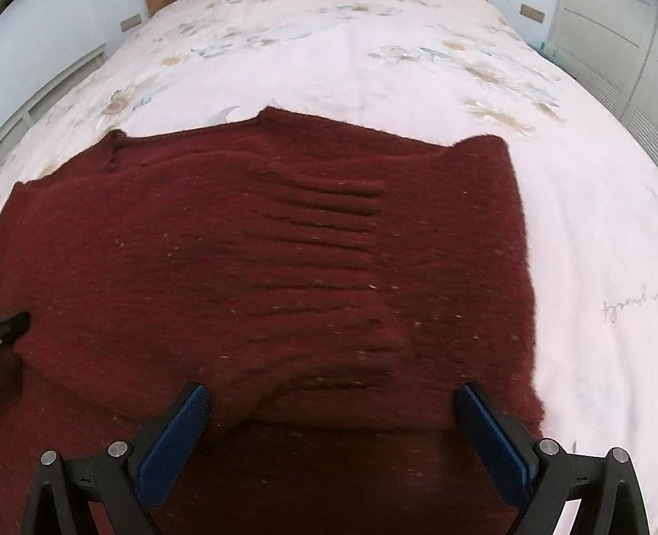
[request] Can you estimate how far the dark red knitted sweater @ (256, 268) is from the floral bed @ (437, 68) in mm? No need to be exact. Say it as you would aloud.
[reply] three hundred sixty-four millimetres
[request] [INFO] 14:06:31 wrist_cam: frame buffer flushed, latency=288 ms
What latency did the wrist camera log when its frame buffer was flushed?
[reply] 288 ms
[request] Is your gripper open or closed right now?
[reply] It's open
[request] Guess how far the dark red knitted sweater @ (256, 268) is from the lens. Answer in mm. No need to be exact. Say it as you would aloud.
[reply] one hundred thirty-one millimetres
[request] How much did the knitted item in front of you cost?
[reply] I can't tell its price from the photo.
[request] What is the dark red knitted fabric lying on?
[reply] It is lying on a bed with a pale floral cover.
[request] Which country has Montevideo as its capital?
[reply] Uruguay
